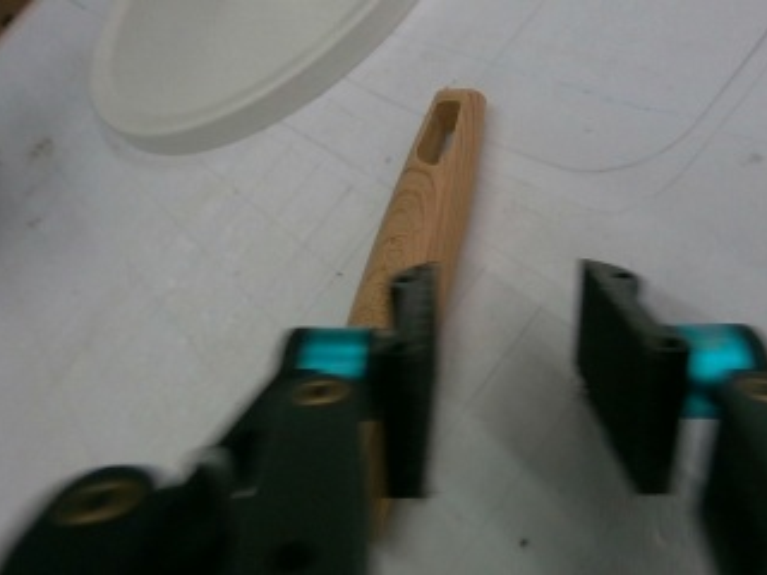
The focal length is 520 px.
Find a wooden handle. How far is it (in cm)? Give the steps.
Position in the image: (423, 233)
Edges: (392, 201), (465, 226)
Span in the image = sqrt((465 - 392)**2 + (226 - 201)**2) = 77 px
Actual span ~ 2.0 cm
Distance from the camera = focal length * actual span / span in the image = 520 * 2.0 / 77 = 13.5 cm
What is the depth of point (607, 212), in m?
0.13
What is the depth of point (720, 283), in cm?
10.9
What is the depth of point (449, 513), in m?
0.11
